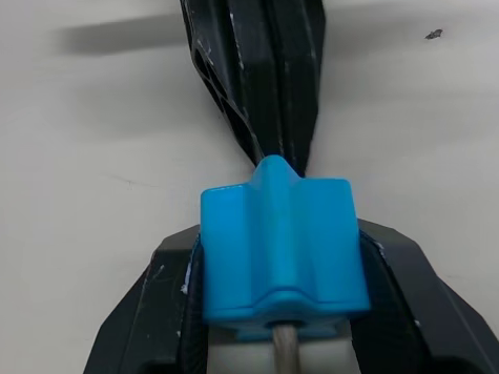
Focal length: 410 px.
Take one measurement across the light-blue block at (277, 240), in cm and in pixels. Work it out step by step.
True size: about 3.1 cm
Edge pixels: (202, 244), (358, 236)
Apparent size = sqrt((358 - 202)^2 + (244 - 236)^2) = 156 px
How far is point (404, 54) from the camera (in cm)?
12.9
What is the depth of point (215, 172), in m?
0.118
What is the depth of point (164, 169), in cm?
11.8
